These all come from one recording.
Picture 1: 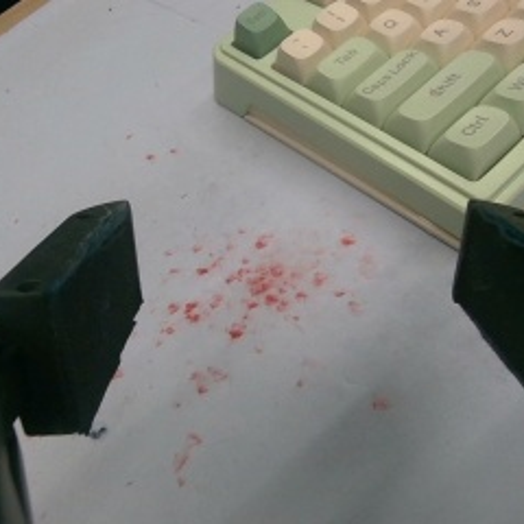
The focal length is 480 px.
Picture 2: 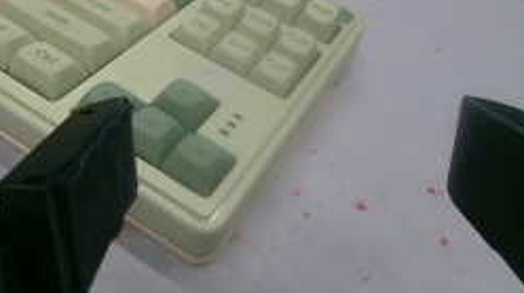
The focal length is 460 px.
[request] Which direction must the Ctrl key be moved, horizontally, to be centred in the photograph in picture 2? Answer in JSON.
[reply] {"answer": "right"}
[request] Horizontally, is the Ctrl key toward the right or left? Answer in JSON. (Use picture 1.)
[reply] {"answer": "right"}
